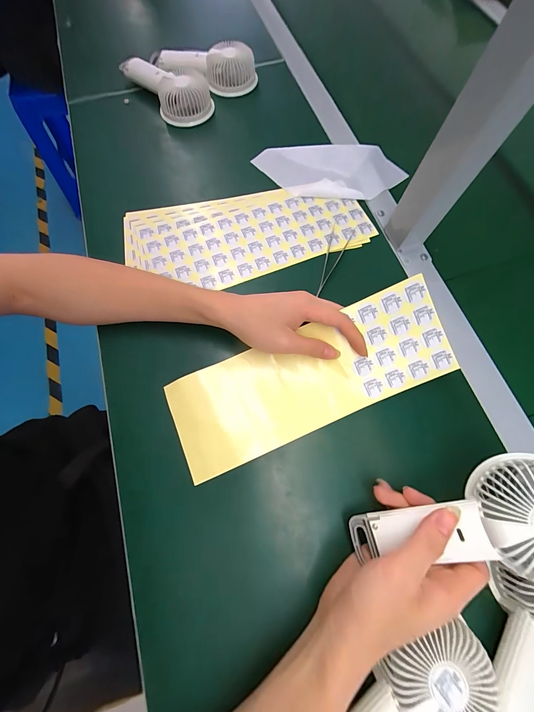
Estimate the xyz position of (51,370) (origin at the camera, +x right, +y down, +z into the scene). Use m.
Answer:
(-0.830, 0.046, 1.092)

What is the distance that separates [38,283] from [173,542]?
0.299 metres

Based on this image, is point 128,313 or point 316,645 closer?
point 316,645

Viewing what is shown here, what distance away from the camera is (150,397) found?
0.328m

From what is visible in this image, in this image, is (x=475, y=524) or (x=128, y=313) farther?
(x=128, y=313)

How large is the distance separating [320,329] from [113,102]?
1.772 ft

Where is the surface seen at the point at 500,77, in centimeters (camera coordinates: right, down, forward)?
(17.4, -21.0, 21.4)

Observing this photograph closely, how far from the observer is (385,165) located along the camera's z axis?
454mm

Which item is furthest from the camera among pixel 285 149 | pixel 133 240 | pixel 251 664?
pixel 285 149

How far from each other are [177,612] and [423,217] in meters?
0.490

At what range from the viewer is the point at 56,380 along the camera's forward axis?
3.594 feet

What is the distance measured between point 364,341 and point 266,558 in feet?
0.764

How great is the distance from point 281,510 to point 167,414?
155mm

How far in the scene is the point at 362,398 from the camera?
1.079 feet

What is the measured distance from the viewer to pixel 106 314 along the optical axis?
0.321m

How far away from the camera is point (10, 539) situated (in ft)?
1.041

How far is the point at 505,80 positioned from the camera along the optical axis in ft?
0.694

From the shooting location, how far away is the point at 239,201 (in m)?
0.408

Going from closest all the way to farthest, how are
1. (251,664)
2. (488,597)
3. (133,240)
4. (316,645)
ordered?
1. (316,645)
2. (251,664)
3. (488,597)
4. (133,240)

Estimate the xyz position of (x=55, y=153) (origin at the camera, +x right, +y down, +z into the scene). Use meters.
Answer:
(-0.776, -0.749, 0.995)

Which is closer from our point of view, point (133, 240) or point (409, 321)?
point (409, 321)

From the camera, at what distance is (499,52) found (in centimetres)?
21.0

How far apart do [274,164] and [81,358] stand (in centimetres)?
104.7
